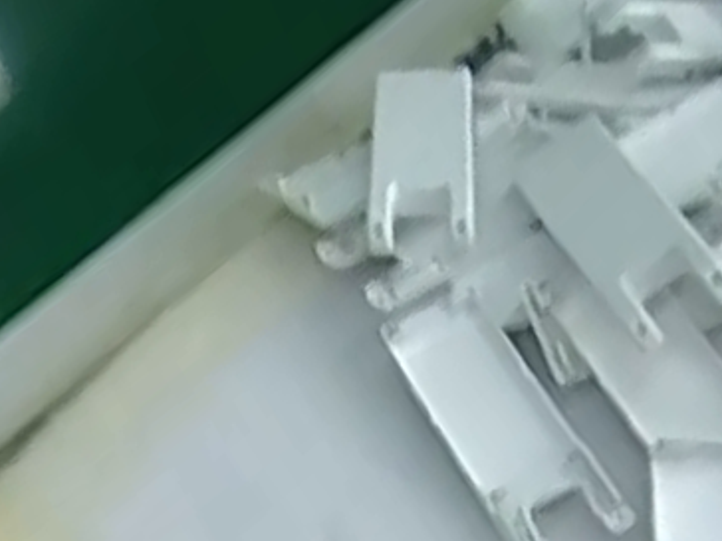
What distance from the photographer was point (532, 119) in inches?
22.68

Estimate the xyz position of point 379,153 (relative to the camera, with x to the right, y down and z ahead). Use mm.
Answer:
(7, -44, 558)

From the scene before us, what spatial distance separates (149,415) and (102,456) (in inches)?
0.87

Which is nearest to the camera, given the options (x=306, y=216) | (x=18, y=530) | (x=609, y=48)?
(x=18, y=530)

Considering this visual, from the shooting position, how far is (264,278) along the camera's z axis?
0.544m

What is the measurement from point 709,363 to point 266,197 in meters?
0.175

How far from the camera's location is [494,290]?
1.716 ft

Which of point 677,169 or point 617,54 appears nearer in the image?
point 677,169

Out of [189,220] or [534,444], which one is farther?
[189,220]

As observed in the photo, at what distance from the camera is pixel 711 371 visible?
1.648 feet

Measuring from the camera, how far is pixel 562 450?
0.494 meters

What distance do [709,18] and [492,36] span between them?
3.64 inches

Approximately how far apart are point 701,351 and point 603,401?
37 mm

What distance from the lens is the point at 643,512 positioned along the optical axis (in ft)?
1.551

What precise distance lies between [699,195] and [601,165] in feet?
0.122

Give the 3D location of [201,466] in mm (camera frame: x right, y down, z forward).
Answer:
(-54, 66, 495)

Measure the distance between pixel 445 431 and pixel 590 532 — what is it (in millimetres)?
60

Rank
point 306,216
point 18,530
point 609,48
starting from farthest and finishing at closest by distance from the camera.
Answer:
point 609,48
point 306,216
point 18,530

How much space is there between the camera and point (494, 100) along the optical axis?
58.6 centimetres

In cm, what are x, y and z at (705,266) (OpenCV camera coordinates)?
(11.3, -0.1, 49.0)

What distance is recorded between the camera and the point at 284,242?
55.1 centimetres

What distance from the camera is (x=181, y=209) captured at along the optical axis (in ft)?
1.870

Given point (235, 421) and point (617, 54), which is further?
point (617, 54)
